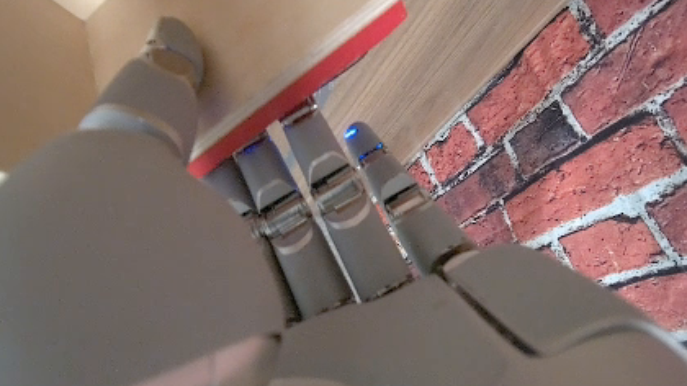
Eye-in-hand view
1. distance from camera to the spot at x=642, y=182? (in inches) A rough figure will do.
16
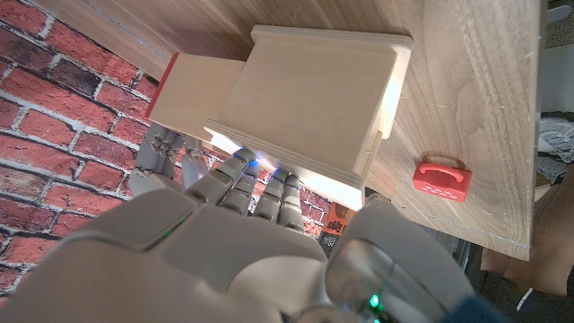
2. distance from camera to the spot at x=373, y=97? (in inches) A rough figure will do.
5
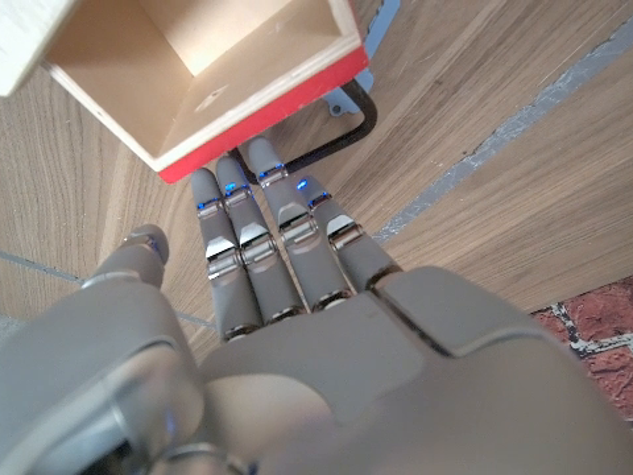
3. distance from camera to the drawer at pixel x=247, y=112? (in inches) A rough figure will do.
5
